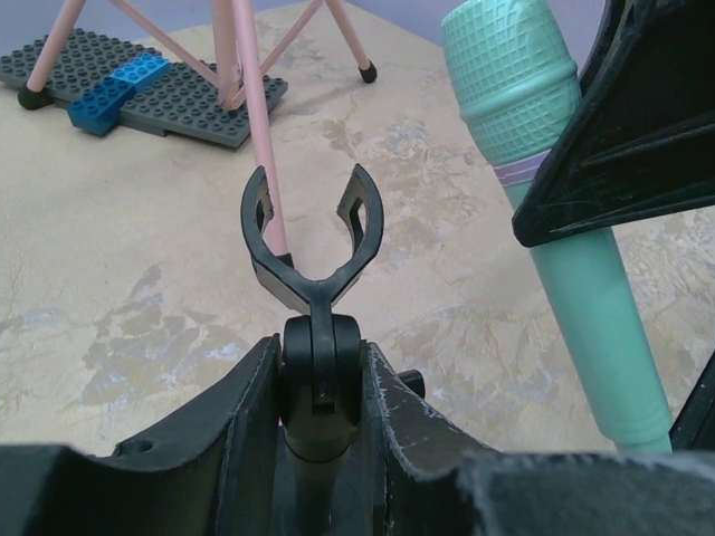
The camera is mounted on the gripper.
> Which way should I push the mint-green microphone to get it closer to the blue brick at (92, 111): right or left, from the camera's view?
Left
> In the camera image, which way does the gripper travel when it goes straight from the blue brick at (92, 111) over to the mint-green microphone: right or left?
Right
> Using a depth slice that isolates whichever of the mint-green microphone and the blue brick at (92, 111) is nearer, would the slice contain the blue brick at (92, 111)?
No
> Pulled directly away from the camera, would the blue brick at (92, 111) lead the way ahead of the mint-green microphone?
Yes
